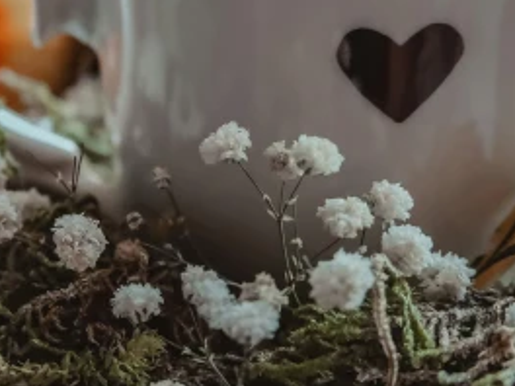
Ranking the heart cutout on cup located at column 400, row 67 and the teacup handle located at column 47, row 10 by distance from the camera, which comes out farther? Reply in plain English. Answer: For the heart cutout on cup located at column 400, row 67 versus the teacup handle located at column 47, row 10, the deeper object is the teacup handle.
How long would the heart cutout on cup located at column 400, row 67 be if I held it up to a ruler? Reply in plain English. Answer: From one end to the other, the heart cutout on cup located at column 400, row 67 is roughly 1.7 cm.
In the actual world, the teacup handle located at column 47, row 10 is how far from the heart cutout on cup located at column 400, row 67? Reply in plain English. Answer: The Euclidean distance from the teacup handle located at column 47, row 10 to the heart cutout on cup located at column 400, row 67 measures 6.9 cm.
